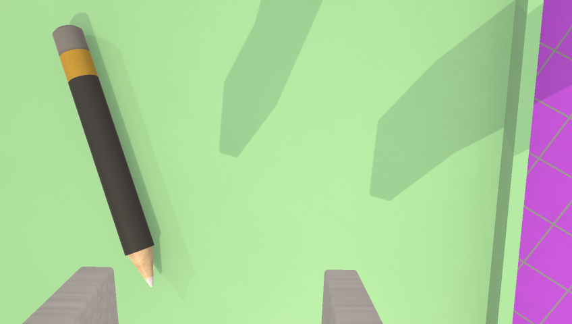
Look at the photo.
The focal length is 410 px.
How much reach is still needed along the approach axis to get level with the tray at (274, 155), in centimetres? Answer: 5.1 centimetres
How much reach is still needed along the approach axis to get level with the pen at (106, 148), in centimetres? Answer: 5.9 centimetres
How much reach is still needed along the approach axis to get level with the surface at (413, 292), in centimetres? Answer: 3.1 centimetres
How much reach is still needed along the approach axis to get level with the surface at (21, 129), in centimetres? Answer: 8.1 centimetres
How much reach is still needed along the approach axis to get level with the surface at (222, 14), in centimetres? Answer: 6.5 centimetres
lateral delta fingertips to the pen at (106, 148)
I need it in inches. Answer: 1.7 inches to the left
